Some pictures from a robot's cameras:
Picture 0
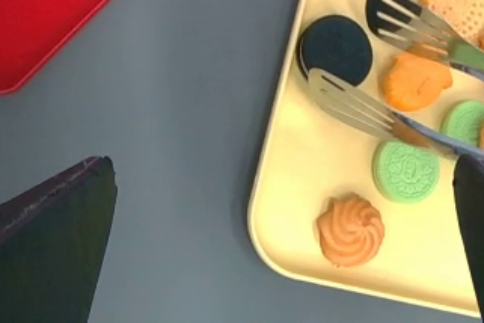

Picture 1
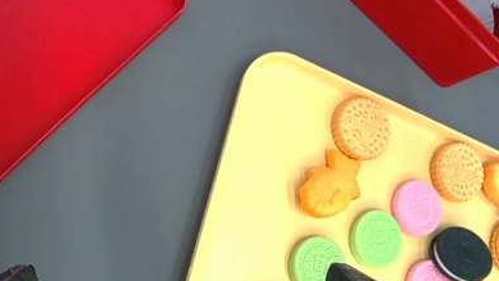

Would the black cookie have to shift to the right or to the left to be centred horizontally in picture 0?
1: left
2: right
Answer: 1
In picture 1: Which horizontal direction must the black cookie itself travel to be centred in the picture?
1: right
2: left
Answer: 2
